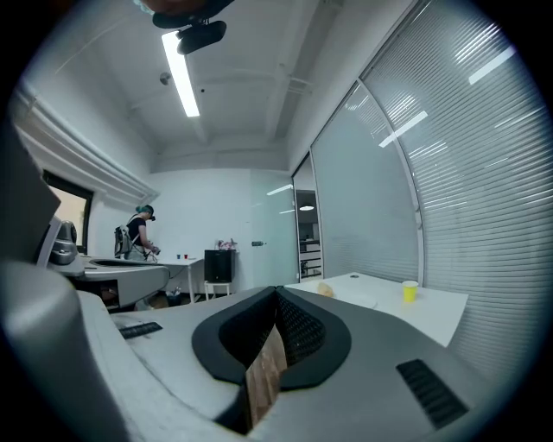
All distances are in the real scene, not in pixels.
- point column 307, row 159 distance from point column 295, row 251: 165 centimeters.
- depth of point column 226, row 249: 207 centimeters.
- point column 204, row 293 depth value: 196 centimeters.
- line length point column 204, row 293 to point column 179, row 246: 96 centimeters.
- range point column 293, row 274 to point column 297, row 149: 230 centimeters.
- range to point column 297, row 149: 220 centimeters.
- point column 295, row 251 vs point column 307, row 159 nearer: Point column 307, row 159.
- point column 179, row 246 z-depth: 196 centimeters.
